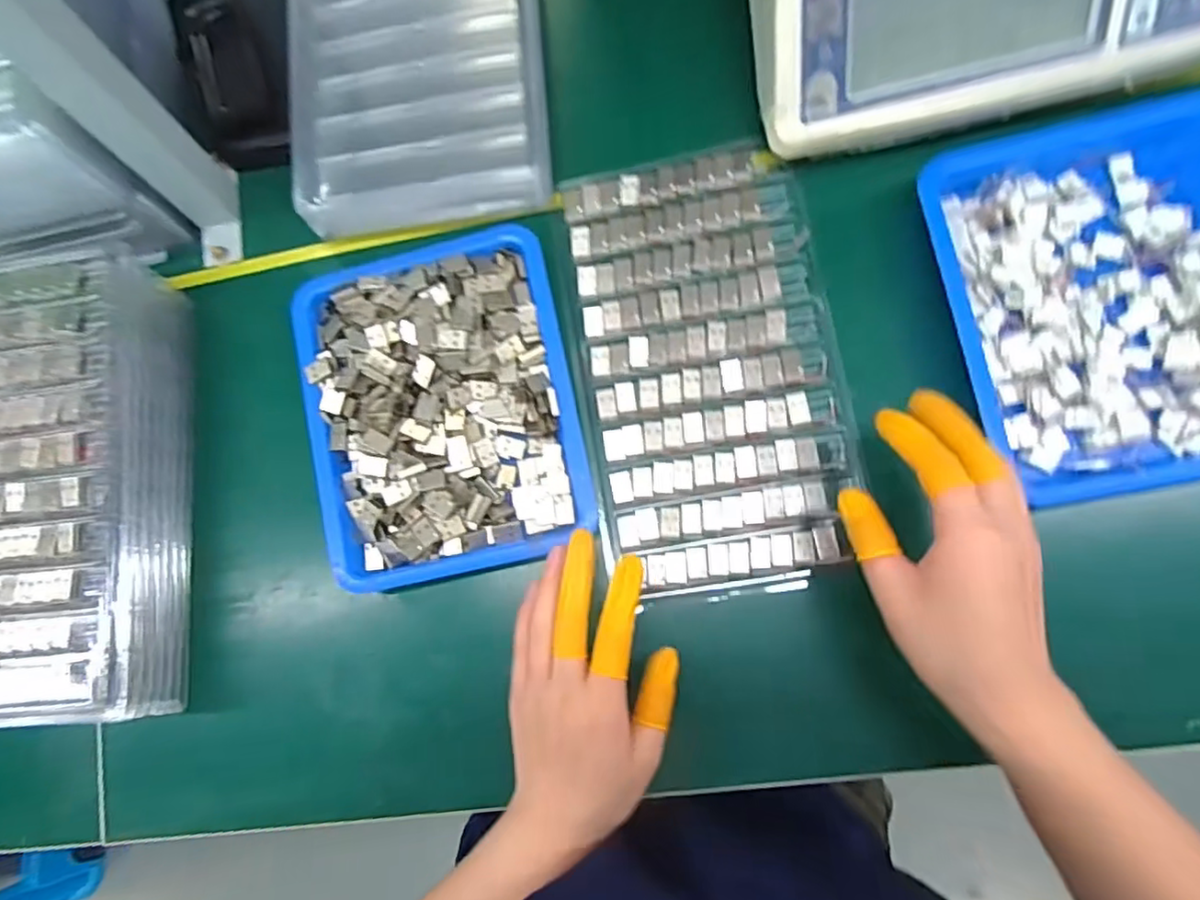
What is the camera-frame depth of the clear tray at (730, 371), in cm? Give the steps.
Edges: (688, 157), (744, 586)
Actual size parallel to the image plane ≈ 27.6 cm
Size in pixels = √((744 − 688)² + (586 − 157)²) = 433 px
Focal length ≈ 630 px
Depth = focal length × actual size ÷ size in pixels = 630 × 27.6 ÷ 433 = 40.2 cm
